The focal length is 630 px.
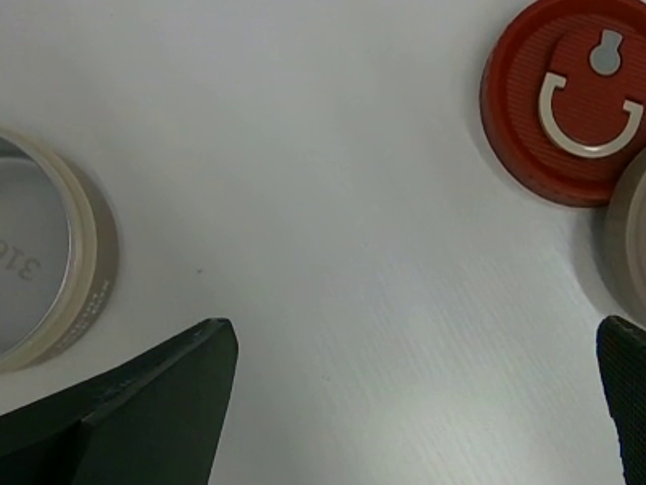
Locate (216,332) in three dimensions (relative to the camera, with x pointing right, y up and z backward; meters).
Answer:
(-0.023, -0.020, -0.142)

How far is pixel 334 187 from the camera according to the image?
1.099 ft

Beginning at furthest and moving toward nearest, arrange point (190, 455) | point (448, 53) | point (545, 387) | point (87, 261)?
1. point (448, 53)
2. point (545, 387)
3. point (87, 261)
4. point (190, 455)

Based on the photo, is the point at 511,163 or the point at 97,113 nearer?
the point at 511,163

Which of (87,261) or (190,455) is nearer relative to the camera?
(190,455)

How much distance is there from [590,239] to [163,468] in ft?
0.898

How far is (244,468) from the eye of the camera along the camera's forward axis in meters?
0.323

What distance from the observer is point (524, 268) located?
1.064 feet

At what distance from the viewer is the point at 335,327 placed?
32.8 cm

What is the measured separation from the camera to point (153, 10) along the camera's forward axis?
0.351 meters

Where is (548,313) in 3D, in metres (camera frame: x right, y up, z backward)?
(0.119, -0.038, -0.321)

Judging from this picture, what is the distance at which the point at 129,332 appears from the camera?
0.334m

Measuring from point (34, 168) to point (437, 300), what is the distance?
0.215m

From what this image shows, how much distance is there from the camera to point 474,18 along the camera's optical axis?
0.340m

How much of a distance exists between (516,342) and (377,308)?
7.5 cm

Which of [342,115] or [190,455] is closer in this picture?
[190,455]

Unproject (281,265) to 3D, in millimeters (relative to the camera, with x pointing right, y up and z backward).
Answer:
(-21, -12, -333)

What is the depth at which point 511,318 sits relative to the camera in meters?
0.322

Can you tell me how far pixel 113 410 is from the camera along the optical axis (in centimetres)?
9.8

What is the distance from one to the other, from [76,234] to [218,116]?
3.84 inches

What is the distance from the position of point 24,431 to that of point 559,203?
293 millimetres

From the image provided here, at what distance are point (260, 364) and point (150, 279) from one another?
71 millimetres

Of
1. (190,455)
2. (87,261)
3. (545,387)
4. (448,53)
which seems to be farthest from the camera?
(448,53)
